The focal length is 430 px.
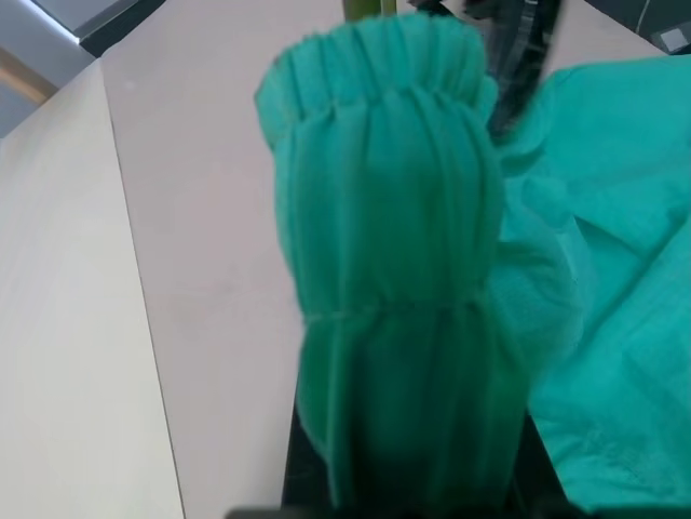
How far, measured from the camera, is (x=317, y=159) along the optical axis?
6.3cm

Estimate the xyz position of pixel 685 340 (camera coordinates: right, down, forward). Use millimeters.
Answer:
(141, 33, 172)

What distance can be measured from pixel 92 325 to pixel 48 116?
0.346 meters

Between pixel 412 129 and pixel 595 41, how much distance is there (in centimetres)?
26.0

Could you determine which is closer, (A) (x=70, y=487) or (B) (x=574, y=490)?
(B) (x=574, y=490)

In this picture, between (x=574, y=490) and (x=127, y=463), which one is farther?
(x=127, y=463)

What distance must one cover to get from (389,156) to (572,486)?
0.570ft

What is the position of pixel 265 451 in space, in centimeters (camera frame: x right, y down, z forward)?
(-4.5, 11.0, 24.3)

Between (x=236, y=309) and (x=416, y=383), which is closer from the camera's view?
(x=416, y=383)

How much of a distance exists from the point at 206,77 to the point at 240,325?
265mm

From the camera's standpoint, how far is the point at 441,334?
0.064 metres

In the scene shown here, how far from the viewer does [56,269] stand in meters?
0.396

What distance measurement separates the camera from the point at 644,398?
0.173 metres

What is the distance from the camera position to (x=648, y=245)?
0.165 metres

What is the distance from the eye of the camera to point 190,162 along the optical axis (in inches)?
14.62

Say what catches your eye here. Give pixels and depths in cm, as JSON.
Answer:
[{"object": "cloth", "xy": [394, 271], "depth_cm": 6.6}]

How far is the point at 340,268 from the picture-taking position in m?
0.067

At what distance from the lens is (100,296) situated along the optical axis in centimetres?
35.4
